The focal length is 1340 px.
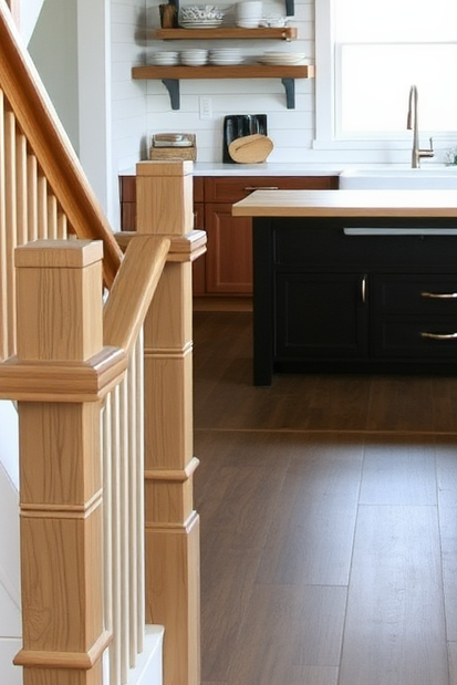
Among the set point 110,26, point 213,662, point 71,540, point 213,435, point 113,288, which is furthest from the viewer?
point 110,26

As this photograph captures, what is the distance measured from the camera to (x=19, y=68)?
8.38 ft

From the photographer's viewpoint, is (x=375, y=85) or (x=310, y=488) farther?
(x=375, y=85)

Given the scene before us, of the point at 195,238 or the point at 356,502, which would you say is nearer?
the point at 195,238

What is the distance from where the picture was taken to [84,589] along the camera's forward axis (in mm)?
2190

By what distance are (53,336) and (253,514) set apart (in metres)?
2.48

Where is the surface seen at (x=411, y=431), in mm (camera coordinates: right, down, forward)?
(734, 350, 5433)

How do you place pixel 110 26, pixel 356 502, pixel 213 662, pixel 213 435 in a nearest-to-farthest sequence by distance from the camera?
pixel 213 662 → pixel 356 502 → pixel 213 435 → pixel 110 26

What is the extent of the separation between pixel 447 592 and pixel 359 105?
209 inches

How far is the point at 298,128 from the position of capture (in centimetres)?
859

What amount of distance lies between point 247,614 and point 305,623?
165 mm

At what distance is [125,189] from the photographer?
8.21 metres

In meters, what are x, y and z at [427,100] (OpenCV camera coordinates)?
(1.29, -1.56, 8.52)

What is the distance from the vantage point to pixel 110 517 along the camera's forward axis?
2471 millimetres

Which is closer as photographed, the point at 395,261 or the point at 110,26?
the point at 395,261

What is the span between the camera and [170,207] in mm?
2912

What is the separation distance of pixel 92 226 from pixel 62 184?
12 centimetres

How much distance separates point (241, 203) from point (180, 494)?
304 cm

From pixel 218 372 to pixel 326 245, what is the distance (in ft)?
2.94

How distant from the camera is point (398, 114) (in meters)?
8.57

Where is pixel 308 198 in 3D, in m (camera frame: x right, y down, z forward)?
(0.37, -0.67, 6.18)

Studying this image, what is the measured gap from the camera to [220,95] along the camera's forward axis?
339 inches

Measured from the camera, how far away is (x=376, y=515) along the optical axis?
444 centimetres
